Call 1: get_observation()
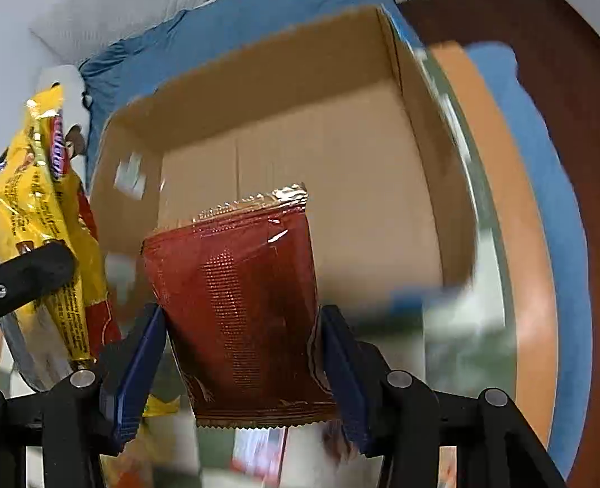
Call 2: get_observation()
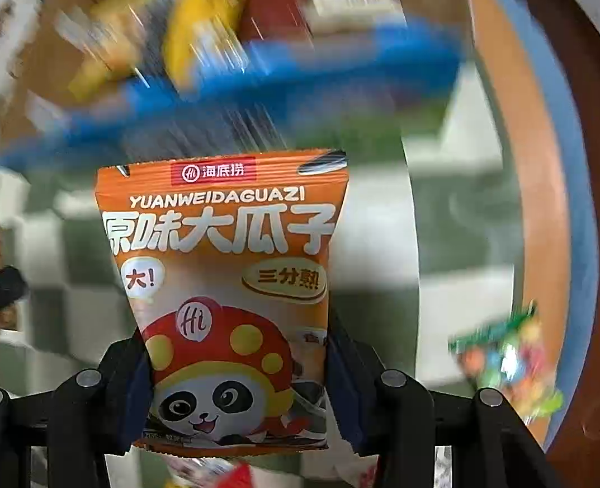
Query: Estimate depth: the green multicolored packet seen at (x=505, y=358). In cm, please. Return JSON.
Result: {"answer_cm": 20.3}
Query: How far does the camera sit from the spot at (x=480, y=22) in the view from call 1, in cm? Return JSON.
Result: {"answer_cm": 122.7}
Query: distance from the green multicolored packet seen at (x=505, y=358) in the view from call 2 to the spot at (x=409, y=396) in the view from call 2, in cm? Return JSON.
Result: {"answer_cm": 18.0}
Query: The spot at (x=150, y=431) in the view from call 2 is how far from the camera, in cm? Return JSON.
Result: {"answer_cm": 9.2}
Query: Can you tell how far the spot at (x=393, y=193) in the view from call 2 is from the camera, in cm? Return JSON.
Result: {"answer_cm": 23.2}
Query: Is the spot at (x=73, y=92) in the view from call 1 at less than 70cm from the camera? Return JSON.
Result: {"answer": false}
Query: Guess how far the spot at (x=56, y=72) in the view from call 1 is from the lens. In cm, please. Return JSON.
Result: {"answer_cm": 116.7}
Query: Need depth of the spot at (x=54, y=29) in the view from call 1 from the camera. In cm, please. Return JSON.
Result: {"answer_cm": 126.2}
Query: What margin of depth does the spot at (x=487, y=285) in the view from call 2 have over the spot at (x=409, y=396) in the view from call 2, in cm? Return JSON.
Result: {"answer_cm": 13.6}
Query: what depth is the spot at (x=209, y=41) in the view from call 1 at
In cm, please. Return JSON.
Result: {"answer_cm": 107.2}
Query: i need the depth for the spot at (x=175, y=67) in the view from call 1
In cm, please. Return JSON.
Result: {"answer_cm": 110.6}
